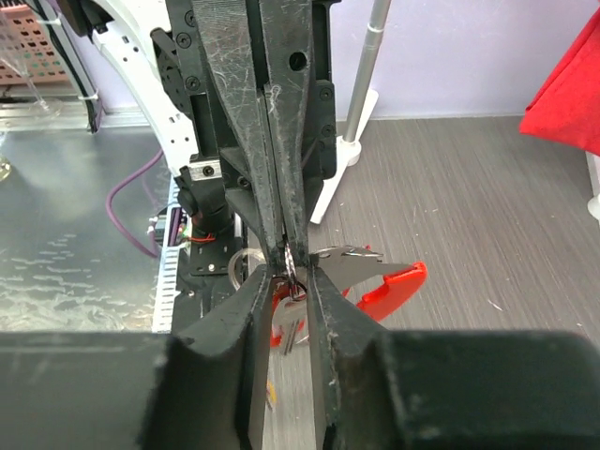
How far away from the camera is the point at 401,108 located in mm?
809

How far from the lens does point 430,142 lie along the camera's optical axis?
75.2cm

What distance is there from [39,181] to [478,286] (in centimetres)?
78.0

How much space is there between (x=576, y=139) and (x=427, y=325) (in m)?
0.382

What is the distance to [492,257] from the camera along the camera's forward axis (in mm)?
605

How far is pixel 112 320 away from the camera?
52.8 cm

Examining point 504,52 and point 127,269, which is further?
point 504,52

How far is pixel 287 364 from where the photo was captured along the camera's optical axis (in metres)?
0.503

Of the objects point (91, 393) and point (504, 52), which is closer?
point (91, 393)

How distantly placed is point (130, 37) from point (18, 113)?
1.697ft

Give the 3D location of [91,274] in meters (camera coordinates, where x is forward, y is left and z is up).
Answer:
(0.566, 0.315, -0.070)

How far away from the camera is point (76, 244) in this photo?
596mm

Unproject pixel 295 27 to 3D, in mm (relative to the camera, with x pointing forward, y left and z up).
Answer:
(147, 0, 81)

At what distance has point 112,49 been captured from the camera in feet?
1.411

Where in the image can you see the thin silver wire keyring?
(293,273)

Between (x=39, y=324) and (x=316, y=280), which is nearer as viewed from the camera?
(x=316, y=280)

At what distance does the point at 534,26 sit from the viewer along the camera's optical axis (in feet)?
2.288

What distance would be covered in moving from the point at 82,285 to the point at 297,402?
0.364 meters
